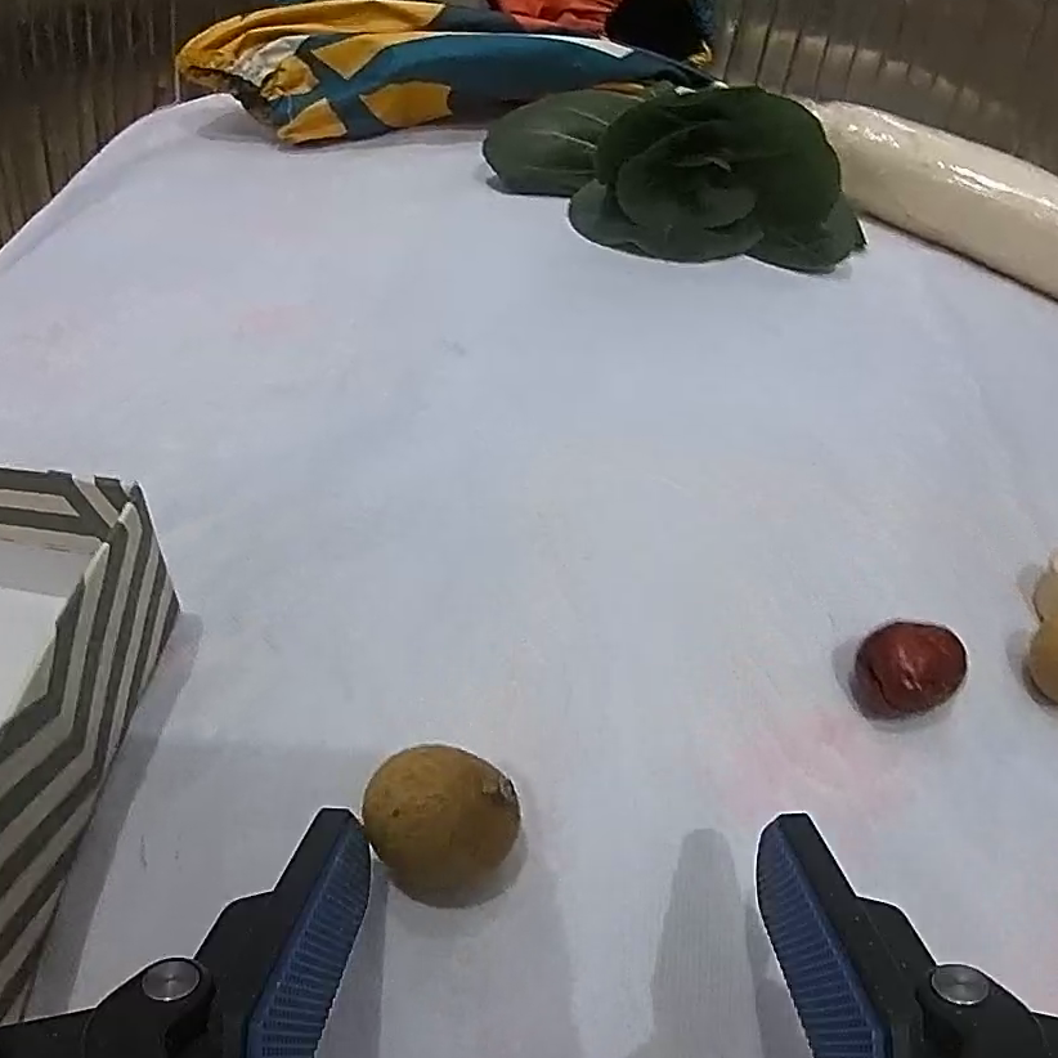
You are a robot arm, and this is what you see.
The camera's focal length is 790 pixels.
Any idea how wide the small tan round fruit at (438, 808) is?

Somewhere near 25 millimetres.

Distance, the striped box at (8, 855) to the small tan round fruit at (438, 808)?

Around 69 millimetres.

